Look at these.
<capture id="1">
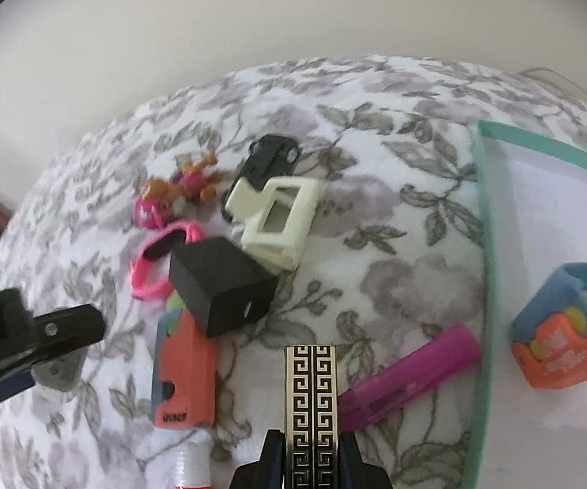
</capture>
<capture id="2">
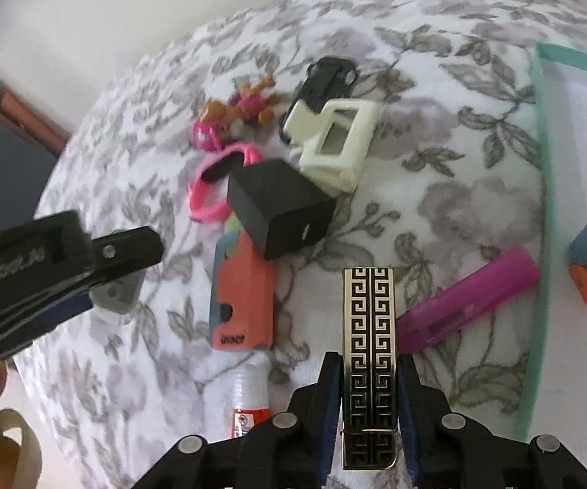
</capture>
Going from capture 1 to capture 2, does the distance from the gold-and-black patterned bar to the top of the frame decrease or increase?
decrease
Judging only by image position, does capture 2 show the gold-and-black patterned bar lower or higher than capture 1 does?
higher
